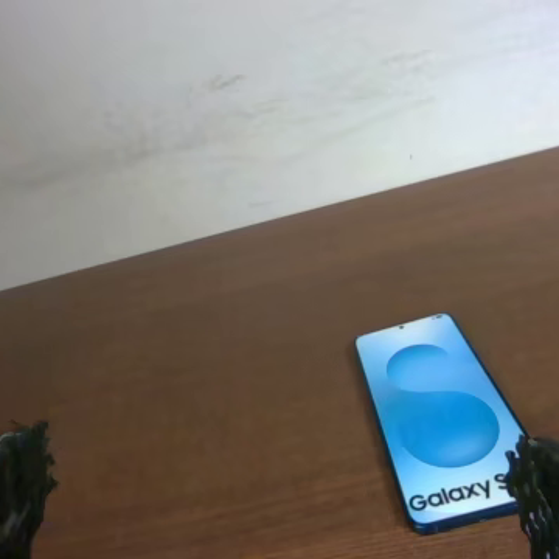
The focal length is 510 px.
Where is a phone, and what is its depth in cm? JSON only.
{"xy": [449, 424], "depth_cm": 28.9}
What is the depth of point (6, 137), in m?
0.565
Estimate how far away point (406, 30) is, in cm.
52.5
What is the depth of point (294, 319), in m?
0.433
